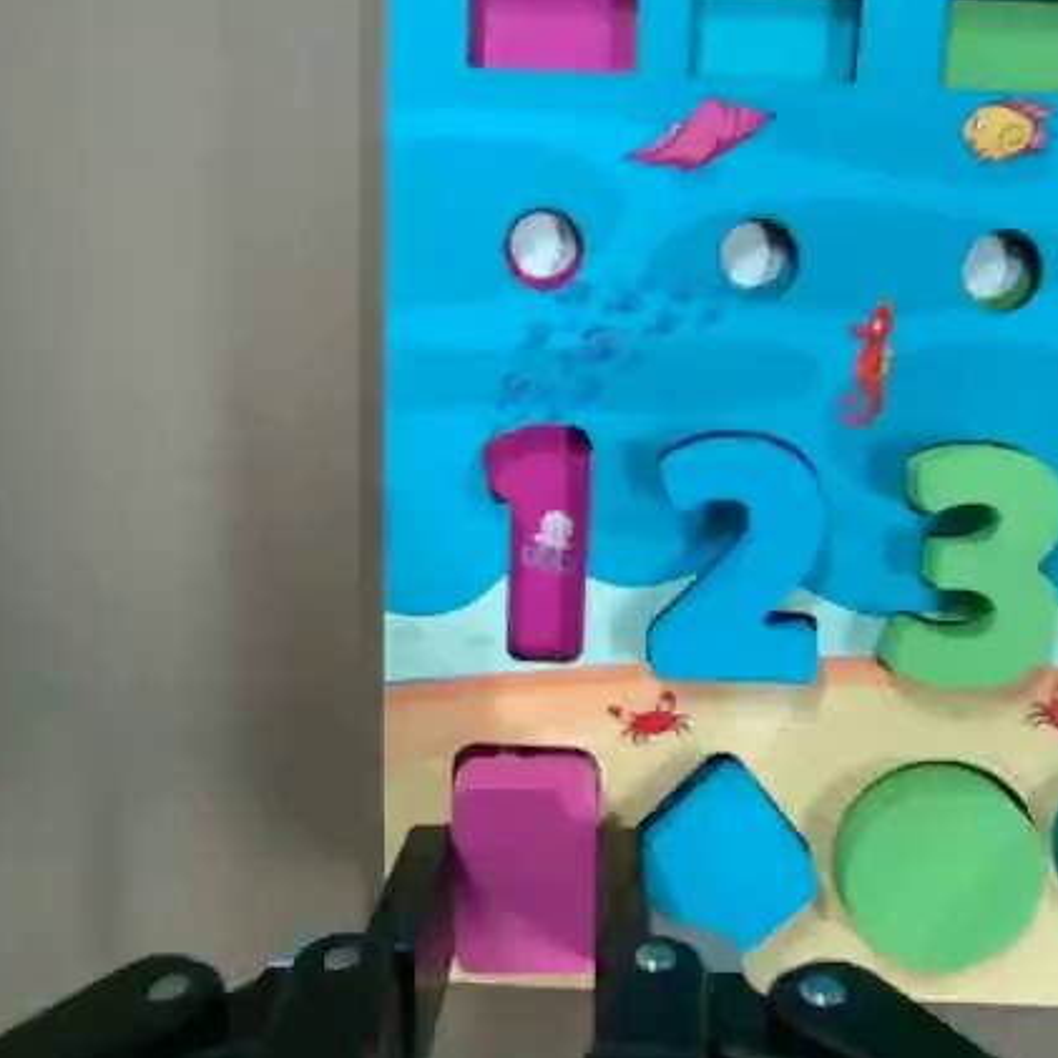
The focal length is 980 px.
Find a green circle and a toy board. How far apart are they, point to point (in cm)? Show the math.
Green circle: pixel (941, 863), depth ~ 17.1 cm
Toy board: pixel (885, 368), depth ~ 16.2 cm
Offset across the image ~ 8.6 cm
Depth offset = 17.1 - 16.2 = 0.9 cm
Total distance = sqrt(offset across the image**2 + depth offset**2) = sqrt(8.6**2 + 0.9**2) = 8.6 cm
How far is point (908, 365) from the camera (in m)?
0.162
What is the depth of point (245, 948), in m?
0.184
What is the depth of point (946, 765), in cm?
17.3
